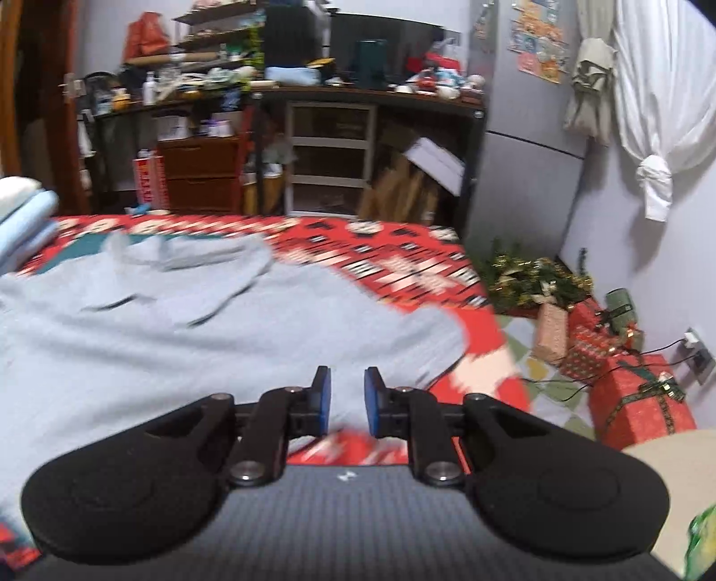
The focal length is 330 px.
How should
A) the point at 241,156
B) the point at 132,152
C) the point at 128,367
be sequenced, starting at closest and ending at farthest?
the point at 128,367 < the point at 241,156 < the point at 132,152

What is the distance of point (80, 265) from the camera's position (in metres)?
0.368

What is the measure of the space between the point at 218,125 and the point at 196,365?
63.41 inches

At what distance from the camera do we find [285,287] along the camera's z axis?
0.352 metres

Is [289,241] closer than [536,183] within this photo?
Yes

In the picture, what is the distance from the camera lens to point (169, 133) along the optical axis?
1.503 m

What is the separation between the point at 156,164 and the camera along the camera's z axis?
165.2cm

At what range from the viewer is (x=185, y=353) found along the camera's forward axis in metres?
0.262

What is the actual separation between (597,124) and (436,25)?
1013mm

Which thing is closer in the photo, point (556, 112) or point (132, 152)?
point (556, 112)

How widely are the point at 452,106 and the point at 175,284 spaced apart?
129.4 centimetres

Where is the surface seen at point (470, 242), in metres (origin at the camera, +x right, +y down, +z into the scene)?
(0.578, -0.240, 1.448)

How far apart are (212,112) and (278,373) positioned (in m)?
1.782

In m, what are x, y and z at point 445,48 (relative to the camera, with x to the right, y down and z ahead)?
(0.546, -1.337, 1.397)

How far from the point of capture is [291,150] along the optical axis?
1.613 m

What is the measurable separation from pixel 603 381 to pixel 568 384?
16.1 centimetres

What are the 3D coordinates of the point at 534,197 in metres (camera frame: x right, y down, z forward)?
(0.852, -0.435, 1.281)

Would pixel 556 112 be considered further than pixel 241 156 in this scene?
No

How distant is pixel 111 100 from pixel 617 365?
272.9cm

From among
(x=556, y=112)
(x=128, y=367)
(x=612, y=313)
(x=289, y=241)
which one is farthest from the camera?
(x=556, y=112)

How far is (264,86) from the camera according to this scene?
1181mm

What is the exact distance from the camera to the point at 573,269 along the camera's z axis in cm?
136.0

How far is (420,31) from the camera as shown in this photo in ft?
4.408
